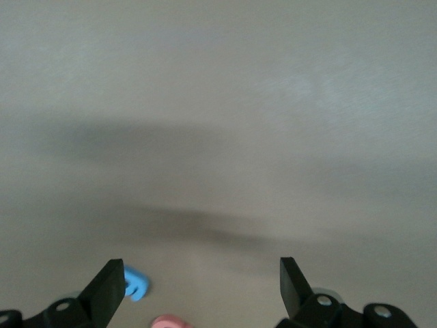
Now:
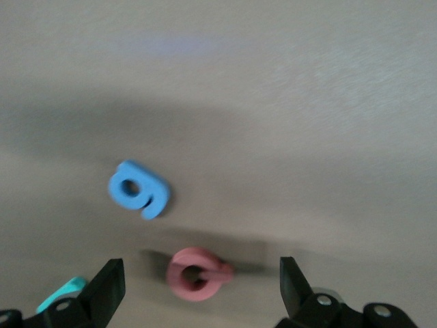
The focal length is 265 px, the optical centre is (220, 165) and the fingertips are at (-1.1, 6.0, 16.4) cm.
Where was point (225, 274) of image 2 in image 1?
out of view
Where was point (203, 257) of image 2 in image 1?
[173, 323]
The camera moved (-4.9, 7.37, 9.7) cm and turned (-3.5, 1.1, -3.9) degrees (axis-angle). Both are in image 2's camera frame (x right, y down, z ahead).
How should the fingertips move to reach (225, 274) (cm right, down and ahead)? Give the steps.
Same point in image 1: out of view, so can't triangulate
Depth by eye ≈ 15.7 cm
Right of the camera = (x - centre x) * depth / focal length = (225 - 220) * 15.7 / 265 = 0.3 cm
Down from the camera = (y - centre y) * depth / focal length = (274 - 165) * 15.7 / 265 = 6.5 cm
Offset = (right, down, depth) - fingertips = (0.3, 6.5, 15.7) - (-1.1, 6.0, 16.4) = (1.4, 0.5, -0.7) cm
Between the fingers? yes
